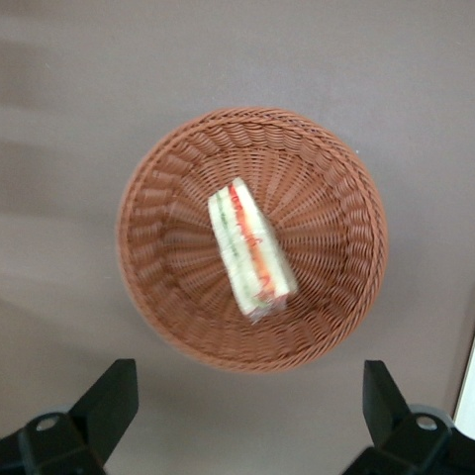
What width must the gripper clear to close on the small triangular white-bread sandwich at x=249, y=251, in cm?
5.5 cm
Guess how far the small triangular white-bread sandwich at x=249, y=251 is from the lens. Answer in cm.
36.4 cm
